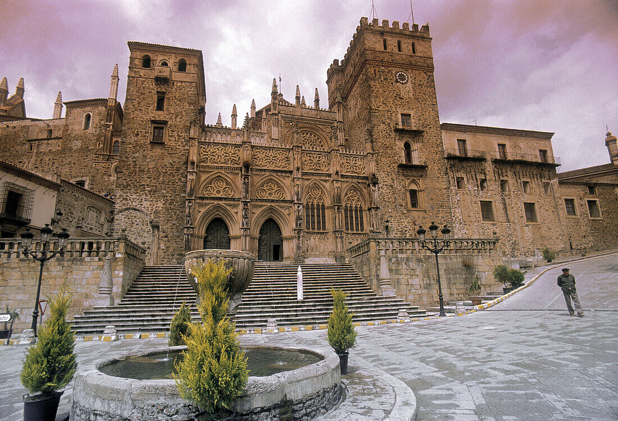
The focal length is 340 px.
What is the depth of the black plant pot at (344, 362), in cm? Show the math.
Edges: (343, 353), (346, 374)
True size ≈ 34.5 cm
Apparent size = sqrt((346 - 343)^2 + (374 - 353)^2) = 21 px
Distance from the camera = focal length * true size / apparent size = 340 * 34.5 / 21 = 558.6 cm
